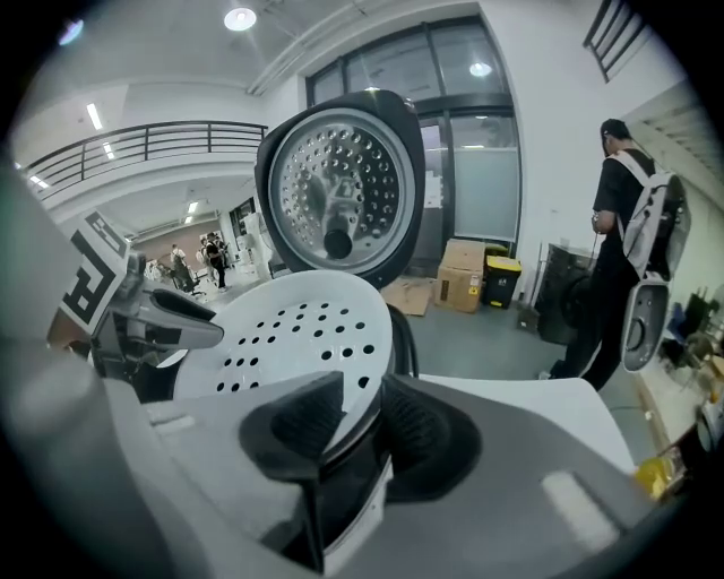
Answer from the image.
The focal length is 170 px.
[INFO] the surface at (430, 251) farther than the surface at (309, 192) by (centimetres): 229
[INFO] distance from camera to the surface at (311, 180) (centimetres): 21
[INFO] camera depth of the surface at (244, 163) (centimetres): 257
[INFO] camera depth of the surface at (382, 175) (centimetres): 18
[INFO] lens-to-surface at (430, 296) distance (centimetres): 210
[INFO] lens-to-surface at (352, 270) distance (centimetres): 25
